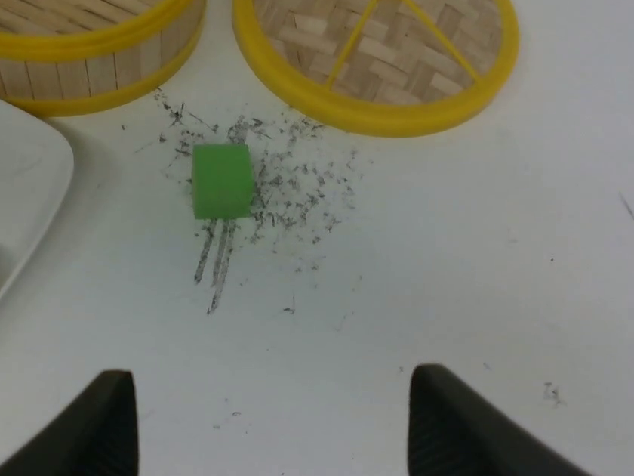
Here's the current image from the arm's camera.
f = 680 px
Which side edge of the image, right or left, would the green cube at [220, 159] reach if pushed sideways along the longest route out?
right

If you covered the half of the photo that does show the basket at [69, 52], which half would stay visible, left or right?
right

